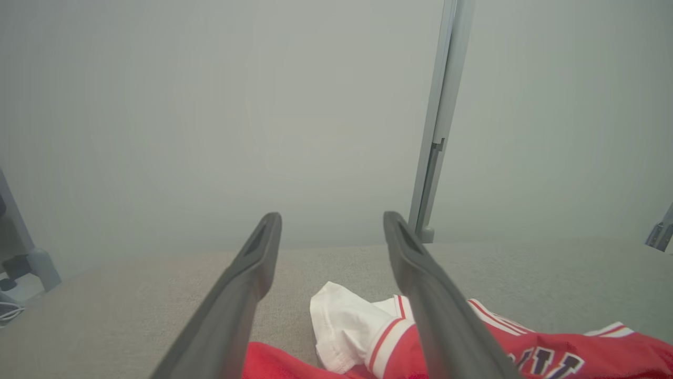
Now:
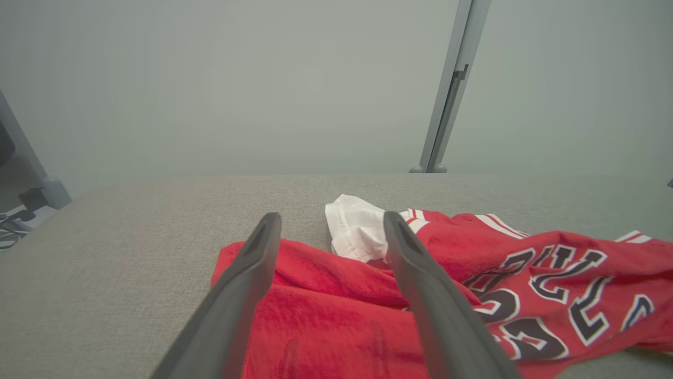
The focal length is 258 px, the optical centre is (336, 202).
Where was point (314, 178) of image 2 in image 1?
[302, 257]
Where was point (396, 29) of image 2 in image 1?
[377, 110]
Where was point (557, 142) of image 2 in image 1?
[537, 201]
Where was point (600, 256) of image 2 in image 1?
[578, 361]
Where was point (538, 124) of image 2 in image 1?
[516, 186]
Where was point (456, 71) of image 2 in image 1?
[434, 143]
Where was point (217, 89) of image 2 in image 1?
[212, 164]
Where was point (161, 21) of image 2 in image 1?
[162, 107]
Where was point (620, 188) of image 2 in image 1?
[600, 254]
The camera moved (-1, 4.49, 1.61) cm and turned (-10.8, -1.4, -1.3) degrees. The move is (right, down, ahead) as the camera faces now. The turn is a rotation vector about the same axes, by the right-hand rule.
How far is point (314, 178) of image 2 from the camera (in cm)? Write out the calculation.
Match in image 1: (302, 257)
Lens distortion: small
Without the rotation = (302, 257) rotated by (10.8, 1.4, 1.3) degrees = (308, 207)
Parallax in y = 207 − 178 = 29 px
Pixels from centre = 207 − 202 = 5 px
Depth = (focal length × move down − pixels from centre × move ahead) ÷ parallax = (258 × 4.49 − 5 × 1.61) ÷ 29 = (1158.42 − 8.05) ÷ 29 = 1150.37 ÷ 29 = 39.7 cm
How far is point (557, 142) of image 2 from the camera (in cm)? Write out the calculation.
Match in image 1: (537, 201)
Lens distortion: too large to triangulate
Depth ≈ 73.8 cm
